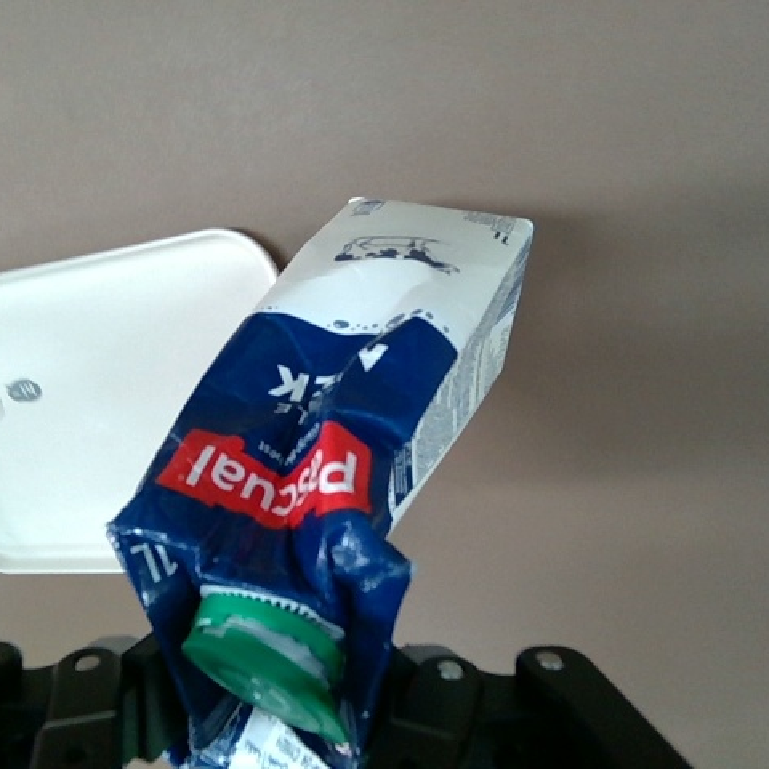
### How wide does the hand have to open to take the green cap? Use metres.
0.025 m

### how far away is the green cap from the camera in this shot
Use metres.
0.096 m

